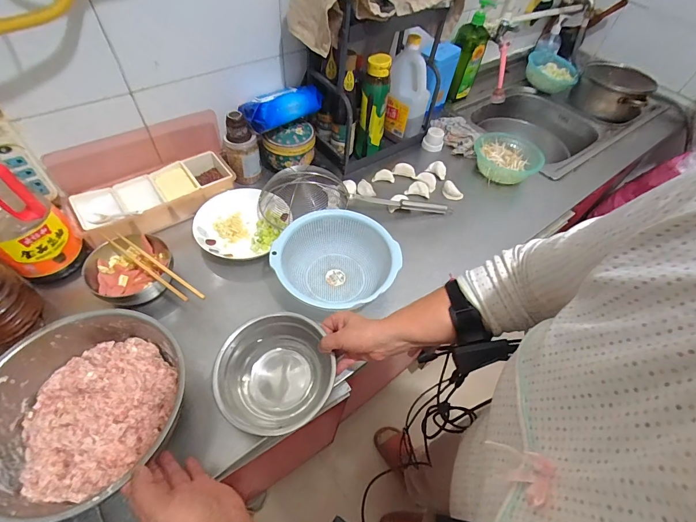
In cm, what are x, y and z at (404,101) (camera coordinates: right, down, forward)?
(15.0, -42.2, 90.1)

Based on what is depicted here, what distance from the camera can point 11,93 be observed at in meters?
0.545

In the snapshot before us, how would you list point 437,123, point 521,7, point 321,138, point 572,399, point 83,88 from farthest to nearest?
point 521,7
point 437,123
point 321,138
point 83,88
point 572,399

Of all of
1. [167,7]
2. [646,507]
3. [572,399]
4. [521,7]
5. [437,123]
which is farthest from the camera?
[521,7]

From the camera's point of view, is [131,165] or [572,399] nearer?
[572,399]

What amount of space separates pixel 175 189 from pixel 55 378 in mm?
409

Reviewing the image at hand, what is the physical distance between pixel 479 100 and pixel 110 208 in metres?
1.145

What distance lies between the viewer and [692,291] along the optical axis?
0.628 feet

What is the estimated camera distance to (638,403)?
195 mm

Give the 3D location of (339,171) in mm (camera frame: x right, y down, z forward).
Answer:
(-22, -239, 916)

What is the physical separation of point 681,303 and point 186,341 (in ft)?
2.119

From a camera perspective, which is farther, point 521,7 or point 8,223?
point 521,7

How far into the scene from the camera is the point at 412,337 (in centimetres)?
45.7

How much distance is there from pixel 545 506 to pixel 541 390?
75mm

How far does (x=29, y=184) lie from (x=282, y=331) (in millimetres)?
525

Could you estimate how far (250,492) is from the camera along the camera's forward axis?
107.4 centimetres

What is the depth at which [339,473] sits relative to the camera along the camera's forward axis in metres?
1.165

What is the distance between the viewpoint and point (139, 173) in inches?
29.54

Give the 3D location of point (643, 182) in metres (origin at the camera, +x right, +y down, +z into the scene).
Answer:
(1.018, -0.271, 1.177)

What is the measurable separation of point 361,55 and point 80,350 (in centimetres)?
80.5

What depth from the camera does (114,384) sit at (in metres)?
0.470

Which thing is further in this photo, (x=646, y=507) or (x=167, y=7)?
(x=167, y=7)

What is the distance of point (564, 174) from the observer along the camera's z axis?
968mm
